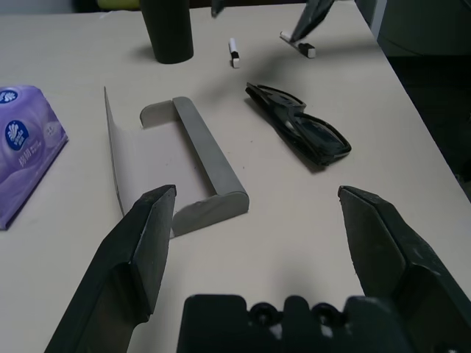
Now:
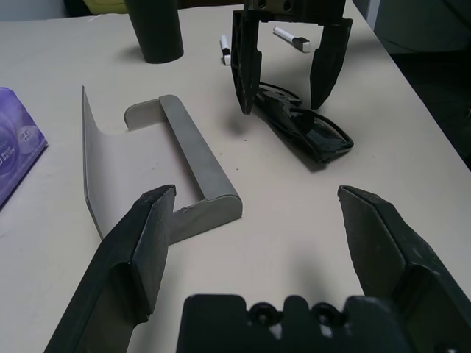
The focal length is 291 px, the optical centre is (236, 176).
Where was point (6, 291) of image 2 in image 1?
[40, 269]
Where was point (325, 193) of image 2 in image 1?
[325, 193]
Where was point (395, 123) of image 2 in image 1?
[391, 130]
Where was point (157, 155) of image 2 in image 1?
[170, 152]
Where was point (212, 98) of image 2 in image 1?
[221, 100]
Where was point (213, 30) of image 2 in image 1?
[222, 32]
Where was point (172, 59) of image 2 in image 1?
[183, 60]
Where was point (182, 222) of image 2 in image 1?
[196, 214]
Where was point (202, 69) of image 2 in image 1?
[212, 71]
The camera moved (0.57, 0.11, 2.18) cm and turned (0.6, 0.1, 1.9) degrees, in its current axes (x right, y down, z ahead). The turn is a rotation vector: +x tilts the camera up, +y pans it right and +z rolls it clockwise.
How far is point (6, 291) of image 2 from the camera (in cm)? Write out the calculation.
Same point in image 1: (40, 269)
Lens distortion: small
Without the rotation = (40, 269) rotated by (-0.6, -0.1, -1.9) degrees = (42, 279)
Shift in x = 42 - 6 = 36 px
Pixels from centre = 42 - 236 = -194 px
Depth = (focal length × move right - pixels from centre × move ahead) / shift = (291 × 0.57 - (-194) × 2.18) / 36 = (165.87 - (-422.92)) / 36 = 588.79 / 36 = 16.4 cm
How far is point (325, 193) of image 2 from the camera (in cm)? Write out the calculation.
Same point in image 1: (325, 193)
Lens distortion: small
Without the rotation = (325, 193) rotated by (-0.6, -0.1, -1.9) degrees = (325, 193)
Shift in x = 325 - 325 = 0 px, too small to triangulate
Estimated depth ≈ 19.9 cm
